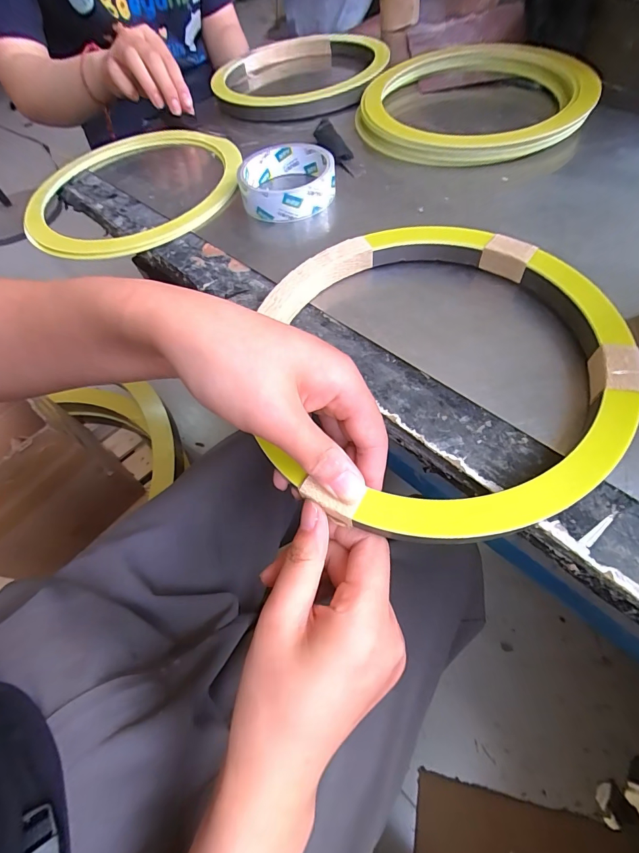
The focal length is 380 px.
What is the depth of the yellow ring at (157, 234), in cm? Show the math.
Endpoints: (24, 234), (241, 155)
Real size ≈ 23.6 cm
Apparent size = √((241 − 24)² + (234 − 155)²) = 231 px
Distance from the camera = focal length × real size / apparent size = 380 × 23.6 / 231 = 38.8 cm
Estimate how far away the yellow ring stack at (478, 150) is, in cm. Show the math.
Endpoints: (359, 104), (597, 104)
Real size ≈ 24.9 cm
Apparent size = 597 − 359 = 238 px
Distance from the camera = focal length × real size / apparent size = 380 × 24.9 / 238 = 39.8 cm
